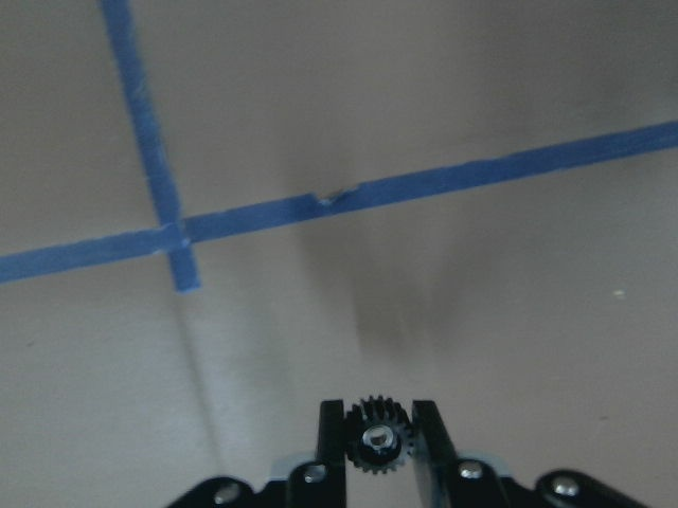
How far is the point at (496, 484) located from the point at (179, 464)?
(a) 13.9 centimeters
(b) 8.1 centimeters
(a)
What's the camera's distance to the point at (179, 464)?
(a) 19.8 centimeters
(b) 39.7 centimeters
(a)
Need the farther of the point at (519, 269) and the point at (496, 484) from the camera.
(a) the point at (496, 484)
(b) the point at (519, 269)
(b)
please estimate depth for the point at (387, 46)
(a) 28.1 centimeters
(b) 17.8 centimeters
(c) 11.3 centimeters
(b)
